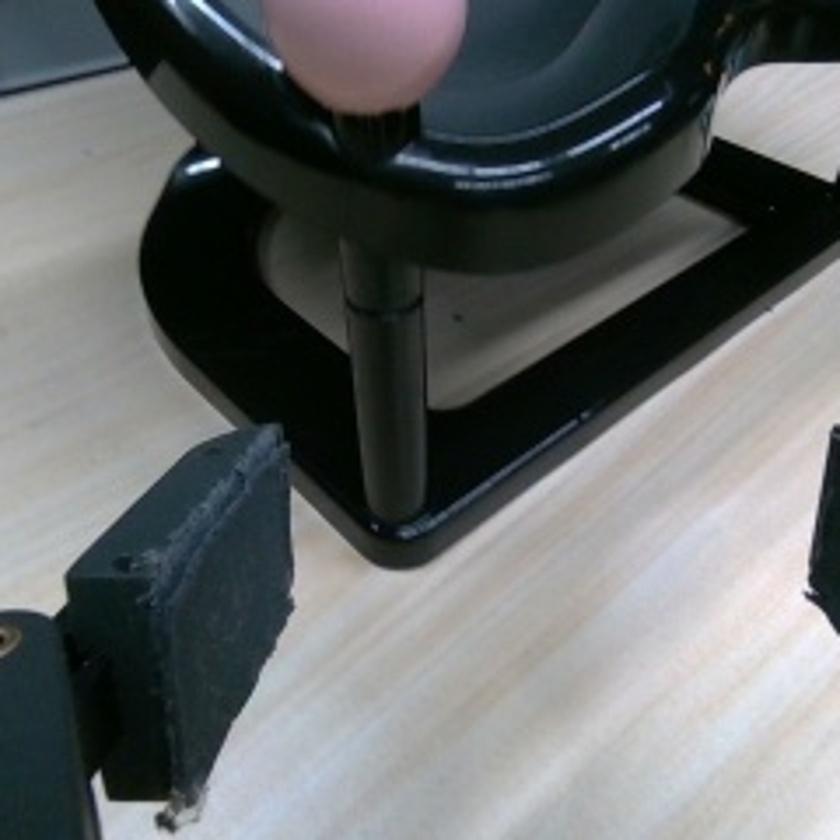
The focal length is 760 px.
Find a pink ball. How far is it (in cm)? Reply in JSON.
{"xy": [365, 50], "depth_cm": 11.0}
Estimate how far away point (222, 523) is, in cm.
7.6
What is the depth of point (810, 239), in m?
0.303
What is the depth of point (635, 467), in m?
0.227
